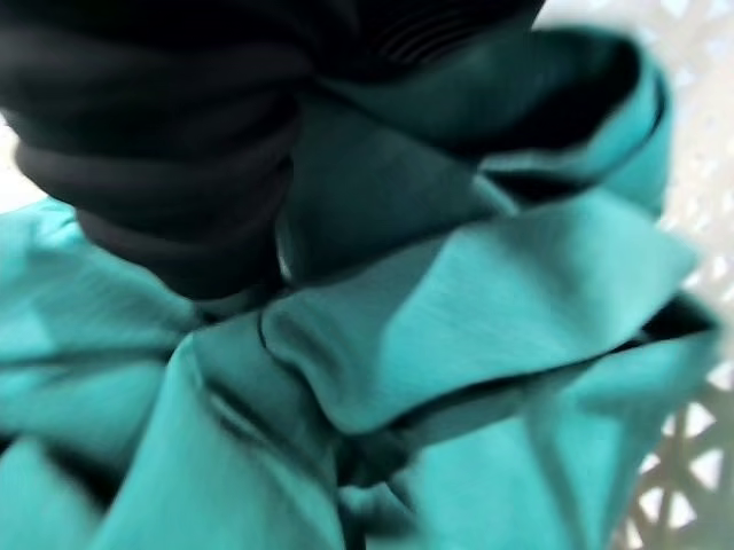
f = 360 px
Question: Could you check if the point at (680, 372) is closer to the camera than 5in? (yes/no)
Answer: Yes

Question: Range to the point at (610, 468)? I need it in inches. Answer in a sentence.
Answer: The point at (610, 468) appears at a camera distance of 2.6in.

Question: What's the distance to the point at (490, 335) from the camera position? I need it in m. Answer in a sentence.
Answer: The estimated depth of the point at (490, 335) from the camera is 0.068m.

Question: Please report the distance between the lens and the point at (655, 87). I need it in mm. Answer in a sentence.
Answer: The point at (655, 87) sits 71mm from the camera.

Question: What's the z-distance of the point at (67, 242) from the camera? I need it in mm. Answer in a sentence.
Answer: Along the camera's viewing axis, the point at (67, 242) is 97mm out.

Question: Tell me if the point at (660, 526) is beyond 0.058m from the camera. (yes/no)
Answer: Yes

